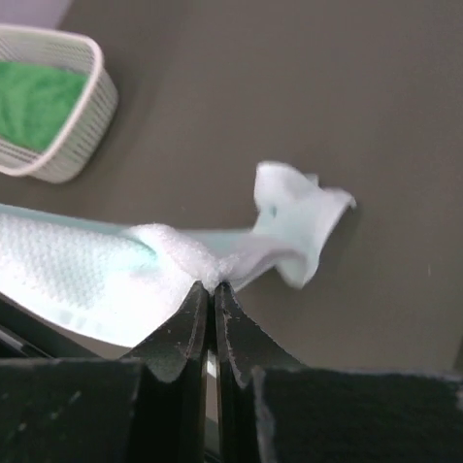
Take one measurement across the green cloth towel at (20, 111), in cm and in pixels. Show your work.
Physical size: about 14.8 cm
Edges: (8, 141), (40, 65)
Size in pixels = sqrt((40 - 8)^2 + (141 - 65)^2) = 82 px
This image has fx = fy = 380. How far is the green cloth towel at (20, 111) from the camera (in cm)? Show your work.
Distance from the camera = focal length * physical size / size in pixels = 380 * 14.8 / 82 = 68.6 cm
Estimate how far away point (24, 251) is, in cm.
19.7
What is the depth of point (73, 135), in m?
0.544
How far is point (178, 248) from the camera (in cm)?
16.4
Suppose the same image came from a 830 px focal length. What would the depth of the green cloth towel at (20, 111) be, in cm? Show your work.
Distance from the camera = focal length * physical size / size in pixels = 830 * 14.8 / 82 = 149.8 cm
